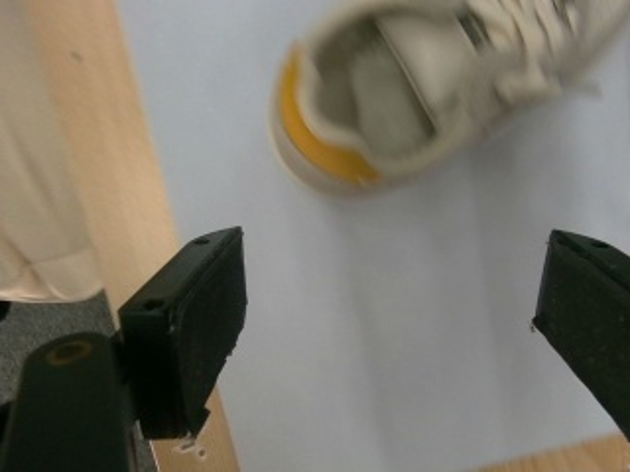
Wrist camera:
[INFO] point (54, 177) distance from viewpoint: 10.2 inches
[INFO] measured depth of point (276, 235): 7.5 inches
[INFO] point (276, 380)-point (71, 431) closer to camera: point (71, 431)
